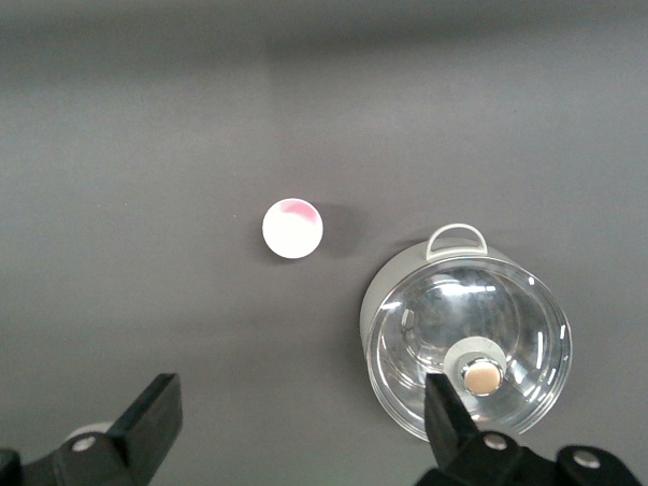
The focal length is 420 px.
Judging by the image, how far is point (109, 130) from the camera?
1.954ft

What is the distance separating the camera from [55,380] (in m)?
0.651

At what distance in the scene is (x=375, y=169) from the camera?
0.591 metres

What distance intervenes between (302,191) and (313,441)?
0.389m

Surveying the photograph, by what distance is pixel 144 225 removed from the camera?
2.012ft

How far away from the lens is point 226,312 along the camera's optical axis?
0.627 meters

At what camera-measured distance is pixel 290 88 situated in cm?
57.9

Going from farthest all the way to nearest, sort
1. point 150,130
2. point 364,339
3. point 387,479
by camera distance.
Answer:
point 387,479 > point 150,130 > point 364,339

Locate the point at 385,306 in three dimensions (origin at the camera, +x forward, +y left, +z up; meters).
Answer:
(0.494, -0.073, -0.076)

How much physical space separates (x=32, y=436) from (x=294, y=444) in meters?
0.426

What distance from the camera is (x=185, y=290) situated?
2.049 ft

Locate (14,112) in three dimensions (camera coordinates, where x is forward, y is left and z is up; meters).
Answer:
(0.597, 0.451, 0.190)

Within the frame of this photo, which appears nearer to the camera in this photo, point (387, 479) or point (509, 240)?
point (509, 240)

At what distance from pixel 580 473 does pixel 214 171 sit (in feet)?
1.876

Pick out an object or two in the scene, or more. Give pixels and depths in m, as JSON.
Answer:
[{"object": "cup", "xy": [292, 228], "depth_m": 0.584}]

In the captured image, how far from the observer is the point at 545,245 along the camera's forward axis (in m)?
0.596

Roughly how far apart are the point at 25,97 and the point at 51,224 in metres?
0.186

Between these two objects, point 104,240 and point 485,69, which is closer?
point 485,69
